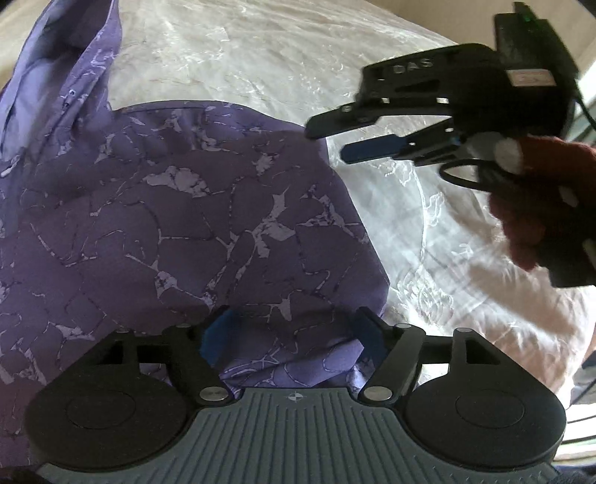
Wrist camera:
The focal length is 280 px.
Question: What's the camera depth reading for the spot at column 273, row 277?
Answer: Depth: 6.0 in.

Question: Estimate the real-world distance between the spot at column 356, row 176 and the spot at column 273, row 277.
Answer: 4.8 in

Question: depth from camera for the spot at column 137, row 393
Answer: It's roughly 2.2 in from the lens.

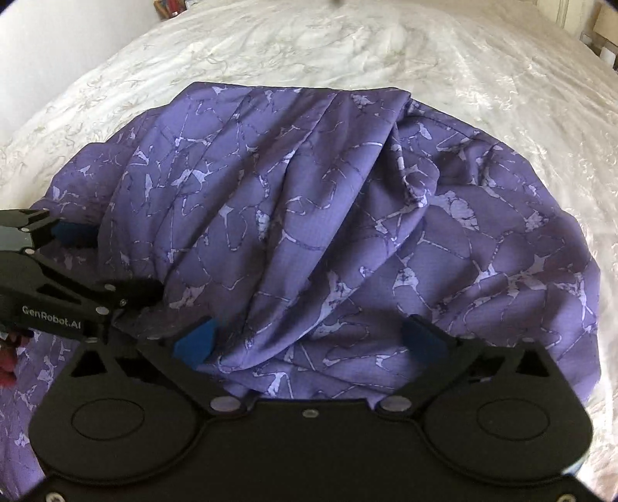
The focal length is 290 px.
Question: What's the camera depth reading for the spot at column 248, row 124?
Answer: Depth: 7.9 in.

Question: Estimate the real-world distance between the spot at column 271, row 380 and the spot at column 459, row 108.
Answer: 12.1 in

Question: depth from camera for the spot at column 271, row 380
Answer: It's roughly 5.1 in from the lens.

